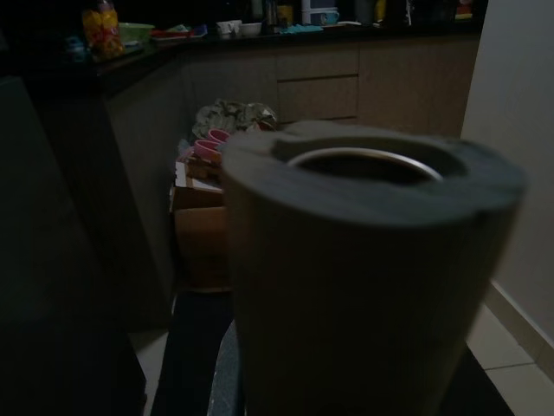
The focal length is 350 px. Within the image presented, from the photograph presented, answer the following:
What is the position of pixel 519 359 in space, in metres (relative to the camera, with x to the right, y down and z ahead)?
(0.632, 0.405, 0.912)

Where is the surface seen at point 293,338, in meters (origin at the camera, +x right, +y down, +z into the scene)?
(0.003, 0.028, 0.072)

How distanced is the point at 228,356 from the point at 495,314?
1.15 metres

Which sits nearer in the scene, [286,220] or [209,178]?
[286,220]

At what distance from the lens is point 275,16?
1.83 meters

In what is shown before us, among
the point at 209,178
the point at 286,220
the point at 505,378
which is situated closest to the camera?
the point at 286,220

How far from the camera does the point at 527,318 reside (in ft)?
2.92

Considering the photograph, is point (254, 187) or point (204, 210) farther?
point (204, 210)

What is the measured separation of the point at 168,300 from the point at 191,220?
0.25m

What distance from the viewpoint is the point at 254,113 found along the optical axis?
5.531 feet

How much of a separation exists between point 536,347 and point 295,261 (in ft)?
3.57

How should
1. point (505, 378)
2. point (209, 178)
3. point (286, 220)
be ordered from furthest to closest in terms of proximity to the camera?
point (209, 178), point (505, 378), point (286, 220)

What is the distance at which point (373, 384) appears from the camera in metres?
0.07

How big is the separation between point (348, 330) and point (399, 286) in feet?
0.04

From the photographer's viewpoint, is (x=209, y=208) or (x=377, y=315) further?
(x=209, y=208)

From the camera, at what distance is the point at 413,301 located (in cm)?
6.7

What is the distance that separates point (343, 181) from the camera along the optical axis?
6.9cm

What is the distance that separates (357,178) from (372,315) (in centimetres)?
3.8

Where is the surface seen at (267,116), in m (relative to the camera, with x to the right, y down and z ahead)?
(-0.039, -0.388, 1.582)

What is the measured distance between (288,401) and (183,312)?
1144 millimetres

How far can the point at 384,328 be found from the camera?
6.9 centimetres

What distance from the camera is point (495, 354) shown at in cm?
93.3

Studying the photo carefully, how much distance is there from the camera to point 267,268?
0.07 m
